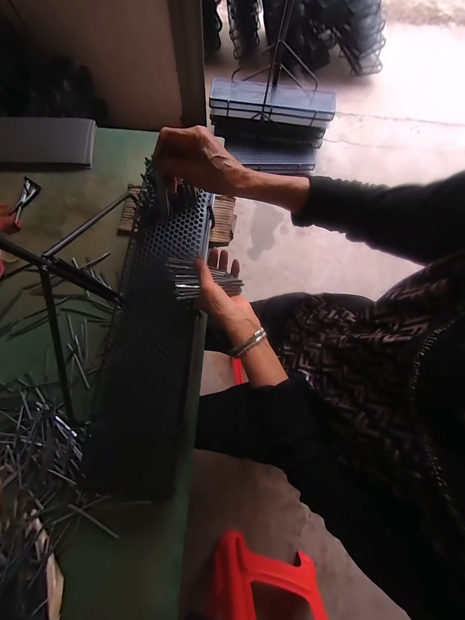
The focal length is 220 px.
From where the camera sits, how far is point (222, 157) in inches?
11.42

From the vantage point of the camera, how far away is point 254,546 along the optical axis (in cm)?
85.8

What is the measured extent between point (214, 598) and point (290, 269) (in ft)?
4.19

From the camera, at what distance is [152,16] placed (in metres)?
0.92

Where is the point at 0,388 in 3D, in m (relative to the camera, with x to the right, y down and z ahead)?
(-0.458, 0.152, 0.419)

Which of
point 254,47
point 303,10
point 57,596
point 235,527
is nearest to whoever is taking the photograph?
point 57,596

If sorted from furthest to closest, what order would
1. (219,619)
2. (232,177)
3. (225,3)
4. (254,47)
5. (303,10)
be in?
(254,47) → (225,3) → (303,10) → (219,619) → (232,177)

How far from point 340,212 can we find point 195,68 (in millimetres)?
1423

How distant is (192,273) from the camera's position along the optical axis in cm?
37.0

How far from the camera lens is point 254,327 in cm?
32.2

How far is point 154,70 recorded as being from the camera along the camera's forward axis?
3.702 ft

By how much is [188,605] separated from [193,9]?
224.0cm

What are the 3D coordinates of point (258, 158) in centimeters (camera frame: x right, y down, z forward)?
(13.4, -81.1, 117.4)

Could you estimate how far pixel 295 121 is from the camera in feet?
3.66

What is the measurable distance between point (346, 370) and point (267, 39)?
2.52m

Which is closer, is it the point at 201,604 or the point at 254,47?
the point at 201,604

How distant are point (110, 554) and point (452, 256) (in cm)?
63.5

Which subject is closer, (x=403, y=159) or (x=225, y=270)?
(x=225, y=270)

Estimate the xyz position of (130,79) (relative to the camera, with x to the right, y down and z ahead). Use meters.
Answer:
(-0.569, -1.280, 1.176)

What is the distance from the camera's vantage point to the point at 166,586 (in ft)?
1.25

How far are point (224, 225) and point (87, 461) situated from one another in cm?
54.9

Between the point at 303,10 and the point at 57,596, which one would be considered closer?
the point at 57,596

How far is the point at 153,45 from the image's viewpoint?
1.02 meters
